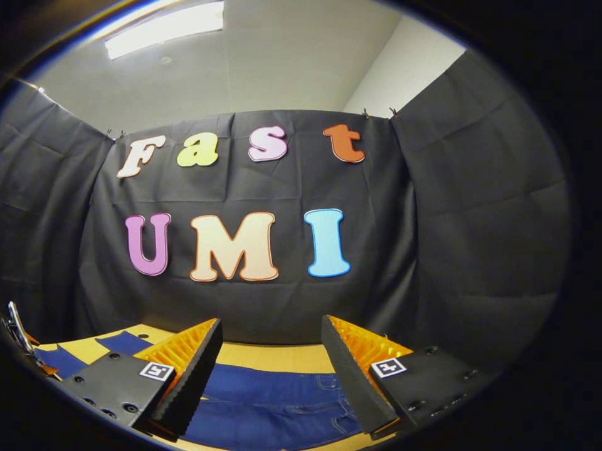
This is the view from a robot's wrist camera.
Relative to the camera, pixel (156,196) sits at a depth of 73 cm.
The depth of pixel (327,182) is 87 cm.
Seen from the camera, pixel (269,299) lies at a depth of 72 cm.
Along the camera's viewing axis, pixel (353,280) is 77 cm out.
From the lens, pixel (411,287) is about 82 cm away.
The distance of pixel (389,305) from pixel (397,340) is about 25 cm.
